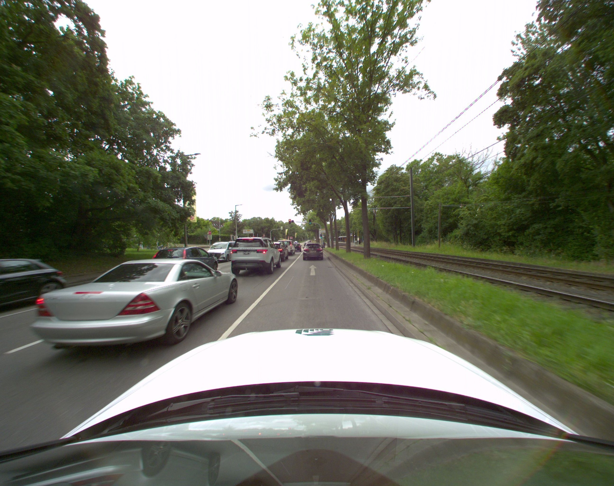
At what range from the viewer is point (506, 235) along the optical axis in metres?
18.7

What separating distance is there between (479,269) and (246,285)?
11240 mm

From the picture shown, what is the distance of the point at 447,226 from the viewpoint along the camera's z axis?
26959 mm

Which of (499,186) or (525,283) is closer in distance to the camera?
(525,283)

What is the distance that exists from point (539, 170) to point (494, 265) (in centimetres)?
580

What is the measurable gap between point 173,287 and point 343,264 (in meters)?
11.0

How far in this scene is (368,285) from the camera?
22.7ft

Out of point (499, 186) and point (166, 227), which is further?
point (166, 227)

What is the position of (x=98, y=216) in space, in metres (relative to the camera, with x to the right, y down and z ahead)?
(-17.80, -2.07, 19.24)

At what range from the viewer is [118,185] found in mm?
11631

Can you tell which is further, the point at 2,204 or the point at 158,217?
the point at 158,217

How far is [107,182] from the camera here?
11.4m

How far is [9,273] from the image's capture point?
19.4ft

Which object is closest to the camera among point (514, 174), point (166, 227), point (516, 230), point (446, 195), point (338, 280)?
point (338, 280)

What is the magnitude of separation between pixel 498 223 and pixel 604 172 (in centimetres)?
946

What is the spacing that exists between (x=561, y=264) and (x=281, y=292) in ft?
44.5

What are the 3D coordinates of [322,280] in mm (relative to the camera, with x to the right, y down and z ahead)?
(421, 1520, 9069)

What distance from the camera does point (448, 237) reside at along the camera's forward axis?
26450 mm

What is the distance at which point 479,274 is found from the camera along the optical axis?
9.90 m

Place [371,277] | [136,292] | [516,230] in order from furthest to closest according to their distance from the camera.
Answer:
1. [516,230]
2. [371,277]
3. [136,292]

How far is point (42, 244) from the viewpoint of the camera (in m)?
12.7

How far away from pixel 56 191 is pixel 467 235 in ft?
97.5

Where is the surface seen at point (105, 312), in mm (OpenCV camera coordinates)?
(-2603, 883, 2905)
